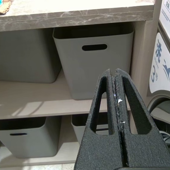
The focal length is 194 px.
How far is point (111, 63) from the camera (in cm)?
65.2
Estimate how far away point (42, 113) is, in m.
0.76
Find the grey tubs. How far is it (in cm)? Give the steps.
Location: (93, 60)
Endpoints: (61, 64), (131, 59)
Apparent size = √((131 - 61)² + (64 - 59)²) = 70 px
Physical size ≈ 23.5 cm
Depth = focal length · physical size / apparent size = 194 · 23.5 / 70 = 65.1 cm
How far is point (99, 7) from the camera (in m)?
0.43
